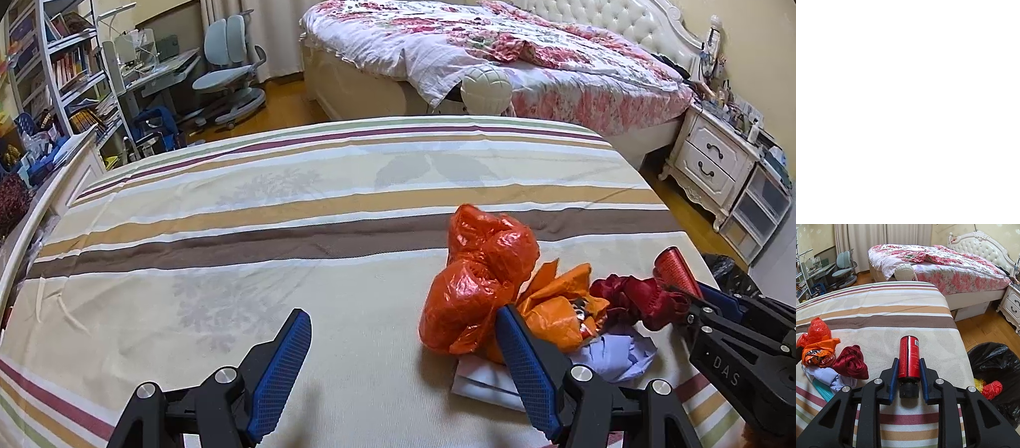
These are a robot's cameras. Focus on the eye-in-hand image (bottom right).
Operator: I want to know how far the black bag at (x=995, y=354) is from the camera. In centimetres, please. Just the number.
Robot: 21.4
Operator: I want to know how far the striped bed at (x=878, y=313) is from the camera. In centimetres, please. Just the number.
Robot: 18.6
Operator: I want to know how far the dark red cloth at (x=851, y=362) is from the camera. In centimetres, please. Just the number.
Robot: 8.9
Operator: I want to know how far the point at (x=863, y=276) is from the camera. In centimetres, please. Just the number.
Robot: 207.6
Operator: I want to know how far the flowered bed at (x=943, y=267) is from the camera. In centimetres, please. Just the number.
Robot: 51.1
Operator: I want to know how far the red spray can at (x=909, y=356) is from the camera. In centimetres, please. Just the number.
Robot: 10.9
